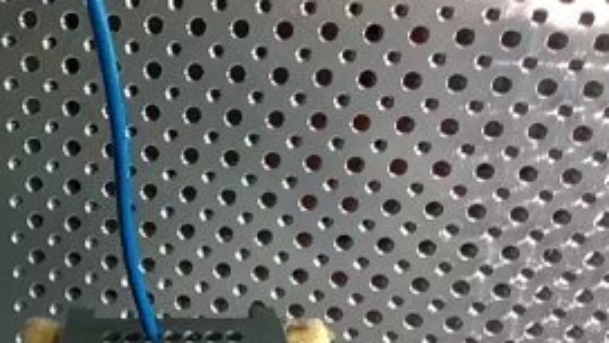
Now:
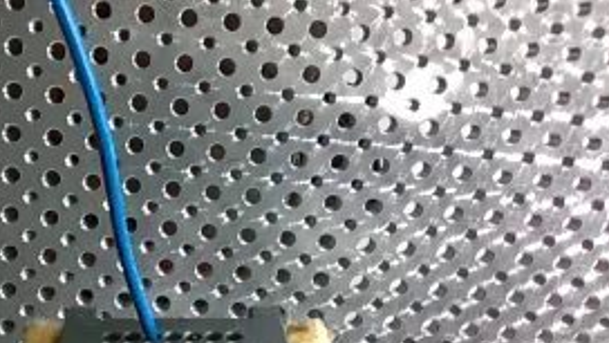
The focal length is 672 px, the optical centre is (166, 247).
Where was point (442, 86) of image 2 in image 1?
out of view
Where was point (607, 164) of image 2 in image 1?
out of view
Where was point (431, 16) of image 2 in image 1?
out of view
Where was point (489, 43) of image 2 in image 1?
out of view
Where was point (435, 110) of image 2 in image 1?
out of view
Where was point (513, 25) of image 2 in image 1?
out of view
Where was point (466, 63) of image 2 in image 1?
out of view
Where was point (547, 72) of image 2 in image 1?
out of view
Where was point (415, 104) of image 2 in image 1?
out of view
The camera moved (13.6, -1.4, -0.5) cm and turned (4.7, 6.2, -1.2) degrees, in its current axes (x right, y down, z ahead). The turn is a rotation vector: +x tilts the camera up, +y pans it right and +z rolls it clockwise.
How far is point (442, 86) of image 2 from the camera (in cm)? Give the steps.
Same point in image 1: out of view, so can't triangulate
Depth by eye ≈ 32.2 cm
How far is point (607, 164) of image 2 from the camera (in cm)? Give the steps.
Same point in image 1: out of view, so can't triangulate
Depth by eye ≈ 33.0 cm
